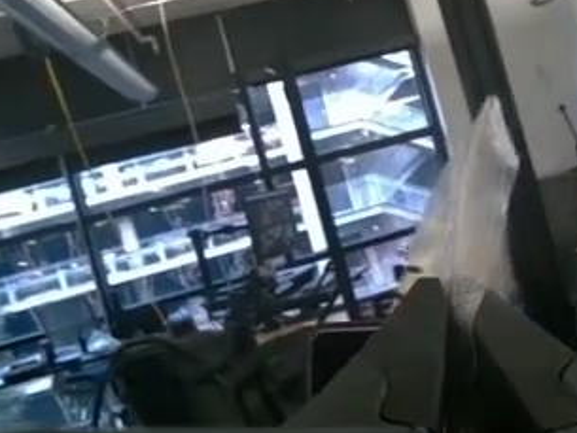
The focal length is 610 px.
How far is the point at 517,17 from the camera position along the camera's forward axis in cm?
422.3

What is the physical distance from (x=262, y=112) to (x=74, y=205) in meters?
1.386

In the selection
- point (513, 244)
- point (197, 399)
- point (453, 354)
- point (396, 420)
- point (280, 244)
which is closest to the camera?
point (396, 420)

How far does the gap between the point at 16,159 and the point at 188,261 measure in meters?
1.365

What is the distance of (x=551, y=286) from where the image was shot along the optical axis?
531mm

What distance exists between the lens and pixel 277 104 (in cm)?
427.9

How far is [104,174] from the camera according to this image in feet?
14.388

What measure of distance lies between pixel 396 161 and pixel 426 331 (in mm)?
4211

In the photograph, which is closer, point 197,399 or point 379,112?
point 197,399

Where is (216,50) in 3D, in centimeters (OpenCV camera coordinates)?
(-48.8, -118.3, 446.2)

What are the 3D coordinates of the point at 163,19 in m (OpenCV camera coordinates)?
(-0.856, -1.391, 4.492)

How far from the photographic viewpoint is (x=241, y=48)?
4448mm

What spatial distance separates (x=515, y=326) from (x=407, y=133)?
13.964 feet

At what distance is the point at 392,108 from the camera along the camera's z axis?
4246 mm

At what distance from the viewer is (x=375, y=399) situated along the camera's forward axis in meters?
0.062

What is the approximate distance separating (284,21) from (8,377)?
293.2cm

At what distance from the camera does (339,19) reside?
14.369 ft

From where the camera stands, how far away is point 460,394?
85mm

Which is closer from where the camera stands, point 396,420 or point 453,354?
point 396,420

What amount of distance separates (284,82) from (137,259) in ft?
5.052

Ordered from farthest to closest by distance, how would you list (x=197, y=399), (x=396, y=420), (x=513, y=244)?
(x=513, y=244), (x=197, y=399), (x=396, y=420)

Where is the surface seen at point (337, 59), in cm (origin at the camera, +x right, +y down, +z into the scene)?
(36.1, -112.1, 435.2)

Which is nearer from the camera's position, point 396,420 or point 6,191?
point 396,420
